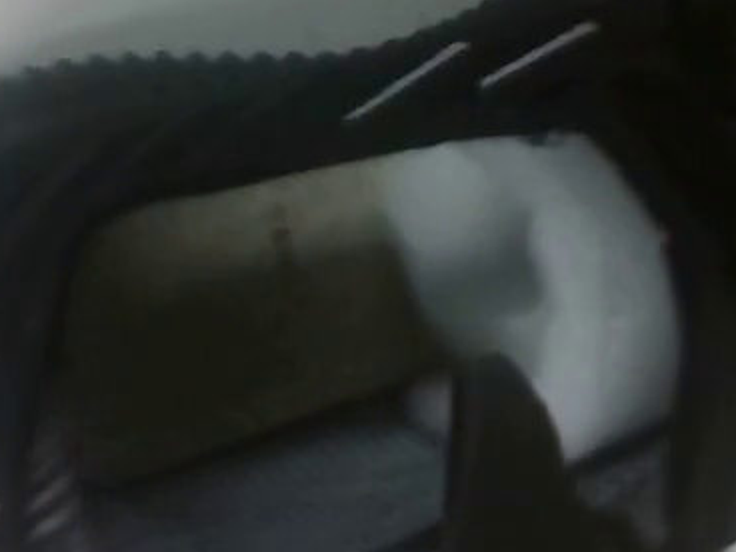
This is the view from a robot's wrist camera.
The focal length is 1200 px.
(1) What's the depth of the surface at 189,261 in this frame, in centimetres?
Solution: I'd estimate 17.6 cm.
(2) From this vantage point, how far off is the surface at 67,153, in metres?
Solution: I'd say 0.163 m.
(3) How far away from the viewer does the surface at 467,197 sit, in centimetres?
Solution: Roughly 18.5 cm.
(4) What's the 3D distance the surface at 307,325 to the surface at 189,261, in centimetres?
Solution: Estimated: 2.2 cm.
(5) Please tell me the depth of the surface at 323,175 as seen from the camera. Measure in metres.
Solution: 0.181 m, roughly.
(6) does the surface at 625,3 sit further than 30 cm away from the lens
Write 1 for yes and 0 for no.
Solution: 0
